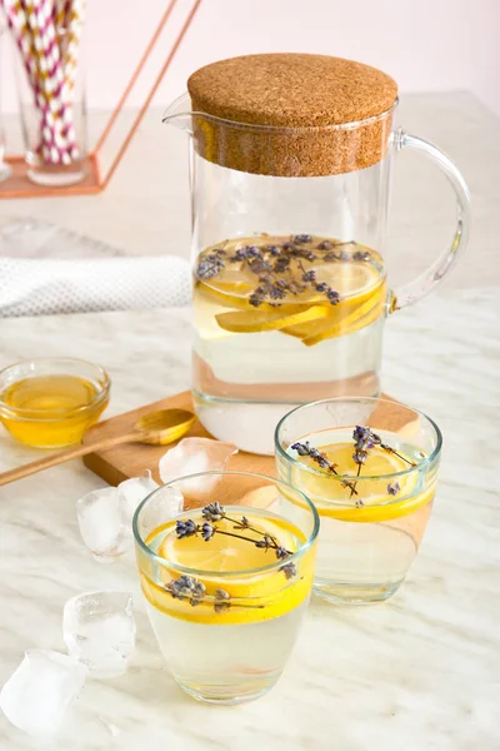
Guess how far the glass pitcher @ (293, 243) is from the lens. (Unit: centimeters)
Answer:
103.1
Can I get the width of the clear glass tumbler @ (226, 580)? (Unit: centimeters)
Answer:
7.6
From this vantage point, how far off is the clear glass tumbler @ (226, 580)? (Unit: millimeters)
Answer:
823
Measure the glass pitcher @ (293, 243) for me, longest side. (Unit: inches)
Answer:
8.6
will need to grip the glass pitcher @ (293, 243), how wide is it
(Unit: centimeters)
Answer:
14.1
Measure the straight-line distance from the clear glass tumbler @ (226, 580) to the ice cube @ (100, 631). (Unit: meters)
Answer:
0.095
